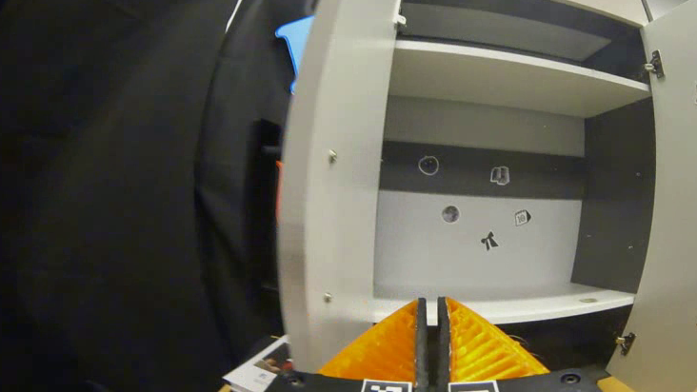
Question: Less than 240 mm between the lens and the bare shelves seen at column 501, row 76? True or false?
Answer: False

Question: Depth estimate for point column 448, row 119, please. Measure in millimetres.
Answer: Around 620 mm

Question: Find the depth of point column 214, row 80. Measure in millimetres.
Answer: Around 790 mm

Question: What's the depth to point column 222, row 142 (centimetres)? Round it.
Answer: Around 79 cm

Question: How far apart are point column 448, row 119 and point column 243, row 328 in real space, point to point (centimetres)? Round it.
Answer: Around 85 cm

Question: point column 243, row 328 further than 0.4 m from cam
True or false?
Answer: True

